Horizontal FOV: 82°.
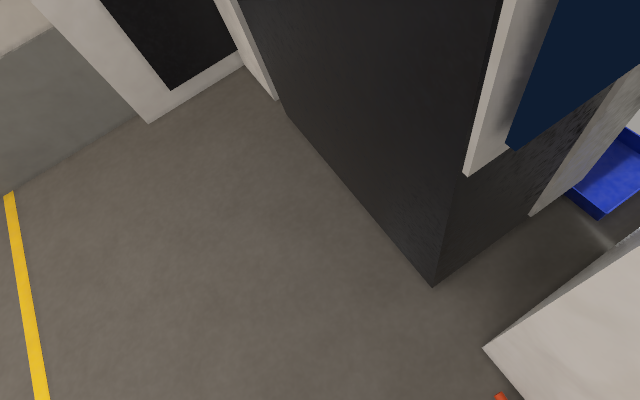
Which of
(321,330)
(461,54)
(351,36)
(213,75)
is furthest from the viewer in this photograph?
(213,75)

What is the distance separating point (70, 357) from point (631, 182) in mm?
3777

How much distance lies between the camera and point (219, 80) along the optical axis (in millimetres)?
3474

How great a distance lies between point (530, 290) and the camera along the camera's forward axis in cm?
209.9

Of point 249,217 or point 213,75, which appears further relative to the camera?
point 213,75

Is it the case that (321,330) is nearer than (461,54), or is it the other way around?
(461,54)

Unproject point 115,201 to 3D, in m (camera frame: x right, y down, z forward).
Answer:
(-1.688, 0.012, 3.050)

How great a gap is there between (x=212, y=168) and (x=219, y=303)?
1.109 meters

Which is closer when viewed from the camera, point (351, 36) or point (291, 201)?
point (351, 36)

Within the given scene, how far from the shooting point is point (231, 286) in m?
2.489

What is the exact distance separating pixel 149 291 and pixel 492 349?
7.210 ft

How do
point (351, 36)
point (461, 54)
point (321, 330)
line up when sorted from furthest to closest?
1. point (321, 330)
2. point (351, 36)
3. point (461, 54)

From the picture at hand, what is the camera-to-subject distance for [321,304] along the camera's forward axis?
2.308 metres

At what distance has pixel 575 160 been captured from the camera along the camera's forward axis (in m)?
1.487

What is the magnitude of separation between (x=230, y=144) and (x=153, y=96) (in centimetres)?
85.3

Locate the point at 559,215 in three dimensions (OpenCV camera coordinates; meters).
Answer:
(1.463, 0.095, 2.258)

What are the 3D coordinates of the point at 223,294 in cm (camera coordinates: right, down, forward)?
(-64.6, 63.3, 247.5)

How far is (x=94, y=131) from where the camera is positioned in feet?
11.093

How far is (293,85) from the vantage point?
2.231 m

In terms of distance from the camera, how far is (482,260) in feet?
7.315

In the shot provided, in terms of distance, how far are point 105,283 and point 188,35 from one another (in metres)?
2.024

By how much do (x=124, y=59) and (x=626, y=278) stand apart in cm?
328.3

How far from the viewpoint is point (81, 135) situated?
10.964ft
